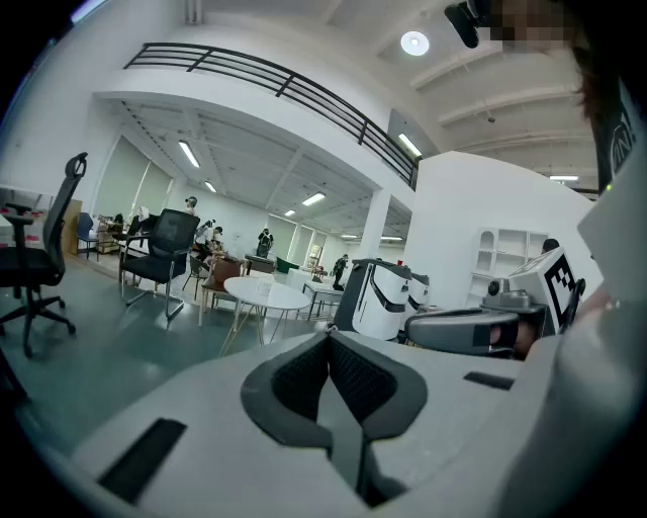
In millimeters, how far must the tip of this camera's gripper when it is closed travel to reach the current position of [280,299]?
724

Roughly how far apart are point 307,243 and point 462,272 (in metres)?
4.941

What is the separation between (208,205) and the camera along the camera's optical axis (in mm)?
4850

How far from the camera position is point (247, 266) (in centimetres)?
173.4

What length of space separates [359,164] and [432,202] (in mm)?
1598

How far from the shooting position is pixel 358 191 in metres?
3.329

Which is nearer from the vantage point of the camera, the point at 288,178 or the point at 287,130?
the point at 287,130

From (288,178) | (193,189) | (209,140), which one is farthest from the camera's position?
(193,189)

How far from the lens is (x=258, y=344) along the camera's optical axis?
4.112ft

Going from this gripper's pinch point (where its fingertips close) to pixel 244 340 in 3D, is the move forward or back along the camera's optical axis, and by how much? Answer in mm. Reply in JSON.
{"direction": "forward", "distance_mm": 1121}

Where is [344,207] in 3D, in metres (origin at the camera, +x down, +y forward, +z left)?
(-1.419, 4.321, -0.570)

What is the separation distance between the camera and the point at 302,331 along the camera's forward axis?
1.861 m

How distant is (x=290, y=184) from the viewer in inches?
153.26

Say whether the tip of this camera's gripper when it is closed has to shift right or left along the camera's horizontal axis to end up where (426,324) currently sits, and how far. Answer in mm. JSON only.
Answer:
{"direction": "right", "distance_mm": 87}

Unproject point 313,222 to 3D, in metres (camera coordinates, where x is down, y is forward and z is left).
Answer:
(-1.312, 5.728, 0.413)

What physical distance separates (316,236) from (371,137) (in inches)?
152.85

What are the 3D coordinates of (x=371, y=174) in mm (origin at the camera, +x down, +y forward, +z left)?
(-1342, 2267, -766)

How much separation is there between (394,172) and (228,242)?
231.25 inches

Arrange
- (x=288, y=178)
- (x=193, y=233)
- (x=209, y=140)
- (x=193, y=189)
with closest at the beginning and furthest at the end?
(x=193, y=233)
(x=209, y=140)
(x=288, y=178)
(x=193, y=189)

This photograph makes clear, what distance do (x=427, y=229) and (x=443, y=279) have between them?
3.227 feet

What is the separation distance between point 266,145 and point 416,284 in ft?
11.098

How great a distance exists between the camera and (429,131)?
2.715m

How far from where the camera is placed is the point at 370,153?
2214 mm

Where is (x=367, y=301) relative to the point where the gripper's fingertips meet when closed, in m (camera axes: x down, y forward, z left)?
(0.447, 1.485, -0.459)

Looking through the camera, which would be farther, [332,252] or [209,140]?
[332,252]

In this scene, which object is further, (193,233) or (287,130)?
(287,130)

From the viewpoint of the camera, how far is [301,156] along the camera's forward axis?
2.475 meters
